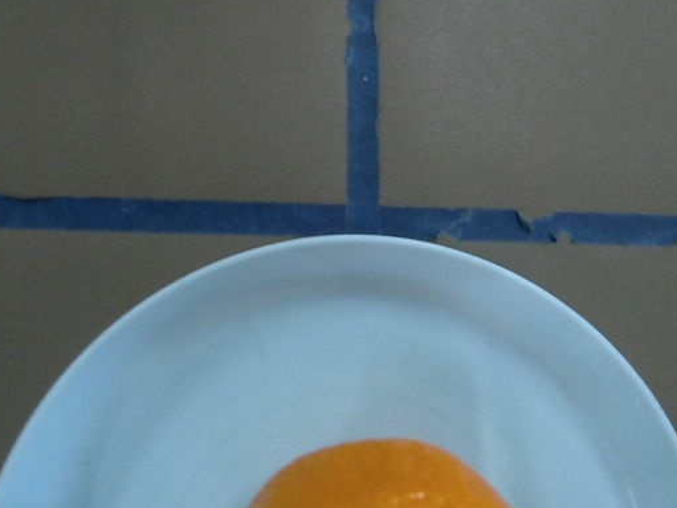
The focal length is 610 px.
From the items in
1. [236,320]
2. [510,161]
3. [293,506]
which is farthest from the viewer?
[510,161]

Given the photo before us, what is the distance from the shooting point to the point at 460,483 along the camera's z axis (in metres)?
0.140

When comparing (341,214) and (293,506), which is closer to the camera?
(293,506)

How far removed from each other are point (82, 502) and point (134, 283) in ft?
0.192

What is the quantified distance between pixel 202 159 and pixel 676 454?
0.151 metres

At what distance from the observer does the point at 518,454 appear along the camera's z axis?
0.171 meters

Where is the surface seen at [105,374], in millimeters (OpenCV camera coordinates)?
(-60, 31, 156)

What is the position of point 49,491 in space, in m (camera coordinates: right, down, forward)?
(-0.073, 0.060, 0.153)

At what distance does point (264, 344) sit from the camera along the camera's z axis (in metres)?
0.168

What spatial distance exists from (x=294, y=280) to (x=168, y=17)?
88 mm

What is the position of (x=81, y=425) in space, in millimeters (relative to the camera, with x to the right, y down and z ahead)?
(-66, 44, 156)

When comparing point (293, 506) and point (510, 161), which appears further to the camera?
point (510, 161)

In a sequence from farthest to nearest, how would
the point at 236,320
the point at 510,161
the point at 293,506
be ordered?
the point at 510,161 → the point at 236,320 → the point at 293,506

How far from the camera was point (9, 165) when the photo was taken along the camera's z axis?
17.3 centimetres

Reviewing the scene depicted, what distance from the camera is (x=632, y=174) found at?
0.189m

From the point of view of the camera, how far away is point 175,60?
18.0 cm

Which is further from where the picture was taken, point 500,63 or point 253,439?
point 500,63

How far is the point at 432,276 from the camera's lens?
16.7 cm

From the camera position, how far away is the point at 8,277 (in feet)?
0.557

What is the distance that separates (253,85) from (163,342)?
0.079 metres

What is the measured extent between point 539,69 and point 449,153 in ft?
0.130

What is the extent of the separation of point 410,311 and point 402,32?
3.36 inches

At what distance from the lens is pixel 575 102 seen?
190 mm
